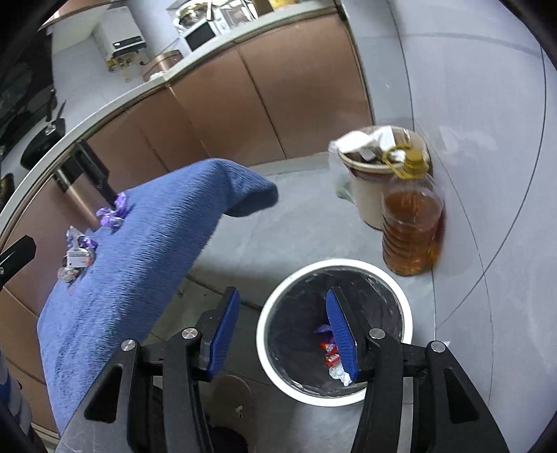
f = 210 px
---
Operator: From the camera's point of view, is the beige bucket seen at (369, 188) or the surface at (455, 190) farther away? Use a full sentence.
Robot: Given the surface at (455, 190) and the beige bucket seen at (369, 188), the farther one from the lens is the beige bucket seen at (369, 188).
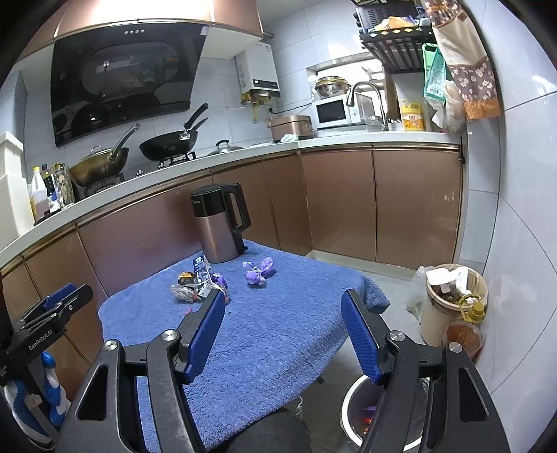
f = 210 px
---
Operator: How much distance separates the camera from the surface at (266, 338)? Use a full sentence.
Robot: The distance between the lens and the surface at (266, 338) is 36.7cm.
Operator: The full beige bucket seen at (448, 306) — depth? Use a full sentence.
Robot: Relative to the camera, the full beige bucket seen at (448, 306) sits at a depth of 52.3cm.
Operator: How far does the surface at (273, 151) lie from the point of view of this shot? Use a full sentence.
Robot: Seen from the camera, the surface at (273, 151) lies at a depth of 104.9cm.
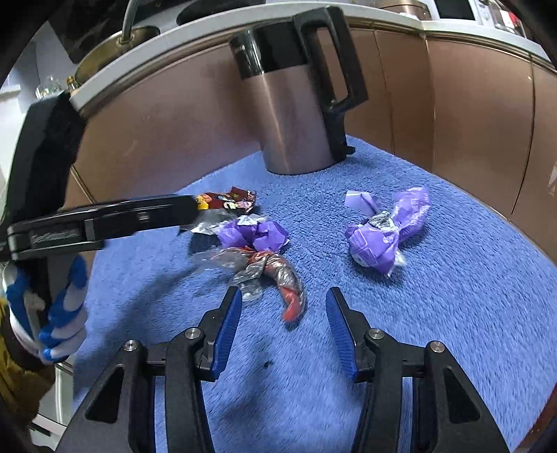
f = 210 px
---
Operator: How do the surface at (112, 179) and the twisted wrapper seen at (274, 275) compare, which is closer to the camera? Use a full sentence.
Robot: From the camera's viewpoint, the closer of the surface at (112, 179) and the twisted wrapper seen at (274, 275) is the twisted wrapper seen at (274, 275).
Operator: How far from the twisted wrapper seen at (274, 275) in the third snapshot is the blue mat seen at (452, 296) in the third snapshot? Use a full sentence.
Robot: A straight line from the blue mat seen at (452, 296) in the third snapshot to the twisted wrapper seen at (274, 275) in the third snapshot would be 14.8cm long.
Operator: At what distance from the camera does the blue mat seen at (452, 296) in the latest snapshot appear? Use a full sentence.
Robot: Seen from the camera, the blue mat seen at (452, 296) in the latest snapshot lies at a depth of 12.4cm.
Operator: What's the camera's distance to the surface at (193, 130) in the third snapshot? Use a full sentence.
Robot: The estimated depth of the surface at (193, 130) in the third snapshot from the camera is 37.9cm.
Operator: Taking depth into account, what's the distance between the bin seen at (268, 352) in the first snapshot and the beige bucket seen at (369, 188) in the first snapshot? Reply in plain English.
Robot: Straight-line distance, the bin seen at (268, 352) in the first snapshot to the beige bucket seen at (369, 188) in the first snapshot: 48.5cm.
